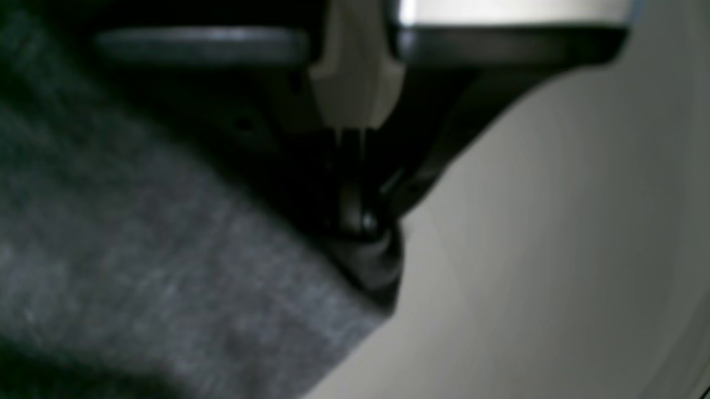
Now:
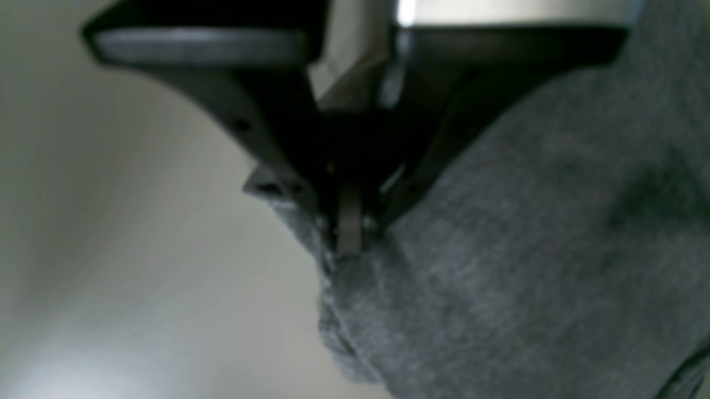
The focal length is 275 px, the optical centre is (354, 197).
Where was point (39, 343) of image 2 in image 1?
out of view
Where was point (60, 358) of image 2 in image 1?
out of view
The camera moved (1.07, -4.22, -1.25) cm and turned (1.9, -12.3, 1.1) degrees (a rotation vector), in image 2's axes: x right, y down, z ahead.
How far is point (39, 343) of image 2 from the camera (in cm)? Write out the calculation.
In image 1: out of view, so can't triangulate
Depth by eye: about 10.6 cm
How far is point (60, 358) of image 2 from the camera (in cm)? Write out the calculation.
In image 1: out of view, so can't triangulate
Depth by eye: about 10.8 cm
